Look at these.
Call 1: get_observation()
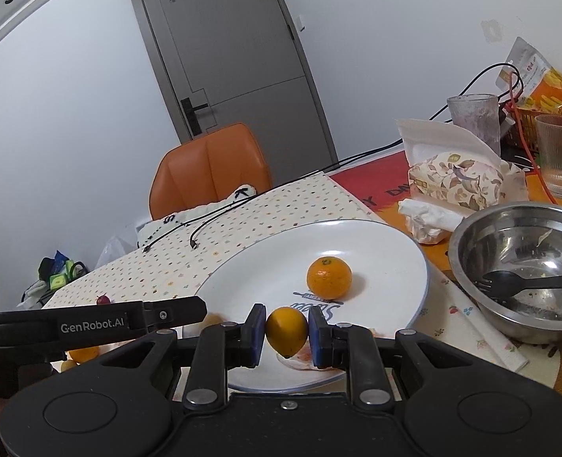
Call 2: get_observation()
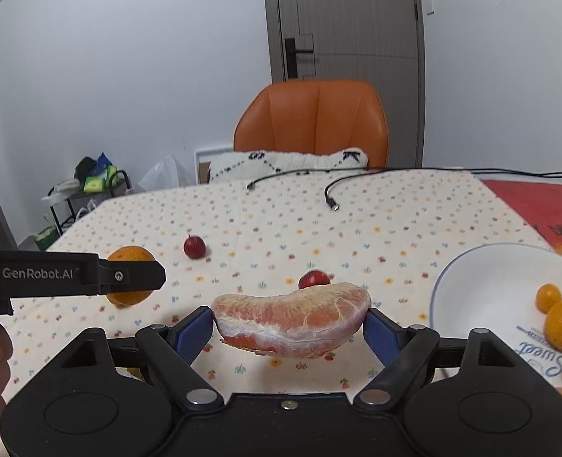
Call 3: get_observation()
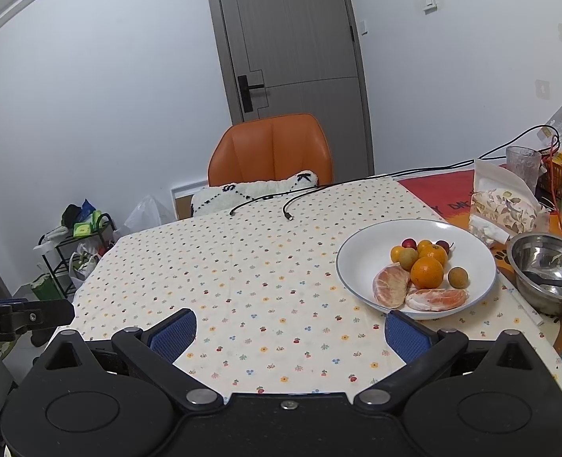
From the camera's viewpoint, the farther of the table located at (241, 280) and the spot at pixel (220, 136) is the spot at pixel (220, 136).
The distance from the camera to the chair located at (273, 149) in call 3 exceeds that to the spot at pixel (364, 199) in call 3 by 48 centimetres.
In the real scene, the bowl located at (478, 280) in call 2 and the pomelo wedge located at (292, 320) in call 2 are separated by 18 centimetres, point to point.
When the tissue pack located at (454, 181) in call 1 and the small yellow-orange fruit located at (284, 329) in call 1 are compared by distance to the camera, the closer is the small yellow-orange fruit.
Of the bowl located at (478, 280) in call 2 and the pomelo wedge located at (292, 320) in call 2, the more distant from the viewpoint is the bowl.
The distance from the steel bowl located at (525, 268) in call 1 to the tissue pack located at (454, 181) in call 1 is 14 centimetres.
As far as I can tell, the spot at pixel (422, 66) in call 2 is 140 centimetres from the camera.
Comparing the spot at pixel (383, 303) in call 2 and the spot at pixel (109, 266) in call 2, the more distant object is the spot at pixel (383, 303) in call 2.
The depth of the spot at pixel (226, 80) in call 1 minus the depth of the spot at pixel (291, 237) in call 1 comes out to 127 centimetres.
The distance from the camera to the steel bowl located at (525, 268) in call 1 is 18 centimetres.
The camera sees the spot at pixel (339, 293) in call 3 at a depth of 37 centimetres.
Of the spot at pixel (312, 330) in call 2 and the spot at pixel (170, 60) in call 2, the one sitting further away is the spot at pixel (170, 60) in call 2.
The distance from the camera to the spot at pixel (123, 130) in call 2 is 162 centimetres.
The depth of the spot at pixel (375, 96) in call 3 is 165 centimetres.
